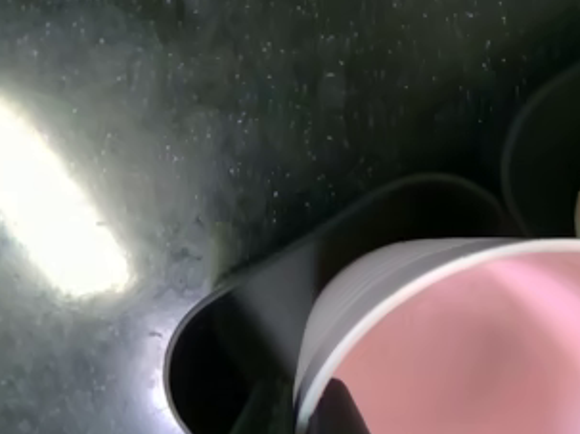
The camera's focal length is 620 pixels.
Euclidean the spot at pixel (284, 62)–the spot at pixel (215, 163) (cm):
3.5
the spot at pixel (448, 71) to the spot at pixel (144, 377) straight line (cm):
13.0
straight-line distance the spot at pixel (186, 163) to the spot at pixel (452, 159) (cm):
7.8
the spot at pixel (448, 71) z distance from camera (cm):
18.2
